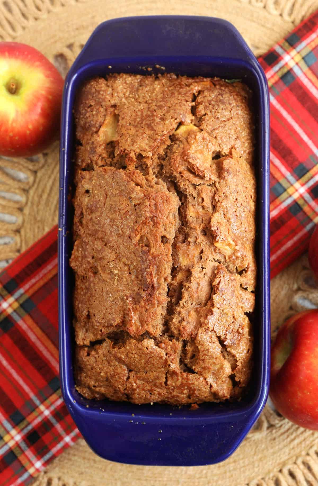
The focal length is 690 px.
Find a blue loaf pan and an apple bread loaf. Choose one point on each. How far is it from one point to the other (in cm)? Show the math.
Blue loaf pan: at (164, 421), depth ≈ 45.3 cm
Apple bread loaf: at (162, 239), depth ≈ 45.2 cm
Offset in the image plane ≈ 11.9 cm
Depth offset = 45.3 - 45.2 = 0.1 cm
Distance = √(offset in the image plane² + depth offset²) = √(11.9² + 0.1²) = 11.9 cm
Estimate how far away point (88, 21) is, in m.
0.542
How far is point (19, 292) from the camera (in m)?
0.541
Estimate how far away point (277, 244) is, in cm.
53.2
